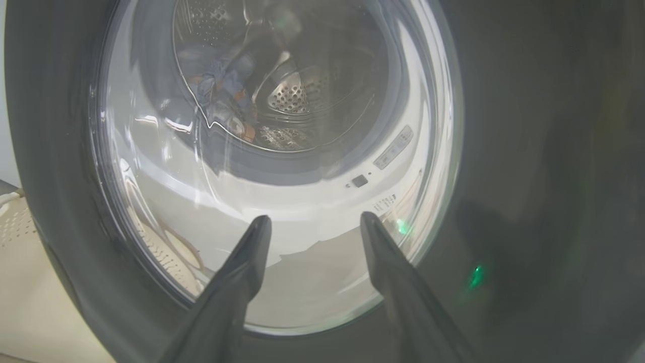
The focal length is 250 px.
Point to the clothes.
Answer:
(221, 88)

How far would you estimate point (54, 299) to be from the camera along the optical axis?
34.9 cm

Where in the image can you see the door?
(528, 151)
